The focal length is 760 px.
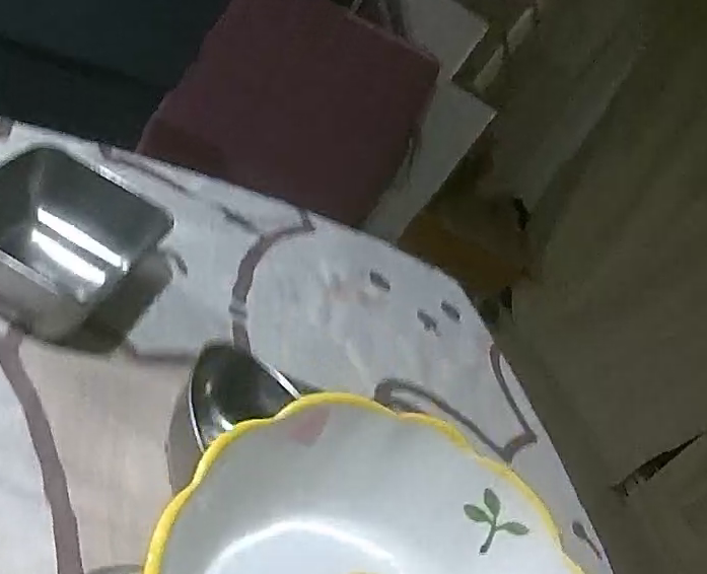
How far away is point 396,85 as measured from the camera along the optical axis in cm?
216.2

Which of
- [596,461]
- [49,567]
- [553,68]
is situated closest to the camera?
[49,567]

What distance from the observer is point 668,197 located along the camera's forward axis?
9.132ft

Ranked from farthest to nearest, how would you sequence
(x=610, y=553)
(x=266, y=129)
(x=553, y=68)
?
(x=553, y=68) → (x=610, y=553) → (x=266, y=129)

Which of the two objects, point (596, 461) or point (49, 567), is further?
point (596, 461)

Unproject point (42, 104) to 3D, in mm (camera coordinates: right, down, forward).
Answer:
(-477, -314, 1134)

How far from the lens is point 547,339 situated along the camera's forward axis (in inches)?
121.43

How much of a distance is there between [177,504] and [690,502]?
256.4cm

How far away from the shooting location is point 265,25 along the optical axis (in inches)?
72.70

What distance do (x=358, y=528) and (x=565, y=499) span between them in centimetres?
42.4

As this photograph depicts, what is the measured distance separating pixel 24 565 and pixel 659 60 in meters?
3.256

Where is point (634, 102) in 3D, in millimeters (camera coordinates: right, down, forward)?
(1212, -827, 3030)

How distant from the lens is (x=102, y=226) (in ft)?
1.552

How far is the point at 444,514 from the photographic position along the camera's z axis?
23.2 centimetres

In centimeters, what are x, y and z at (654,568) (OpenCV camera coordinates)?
(108.1, 87.8, 235.1)

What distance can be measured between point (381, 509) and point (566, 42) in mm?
3009

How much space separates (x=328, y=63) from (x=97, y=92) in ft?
3.156

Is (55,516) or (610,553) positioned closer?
(55,516)

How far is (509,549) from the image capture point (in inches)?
9.07

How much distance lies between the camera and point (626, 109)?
3.057m

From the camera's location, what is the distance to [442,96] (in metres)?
2.451

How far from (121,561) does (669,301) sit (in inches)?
106.03

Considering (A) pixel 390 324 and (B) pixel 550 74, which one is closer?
(A) pixel 390 324
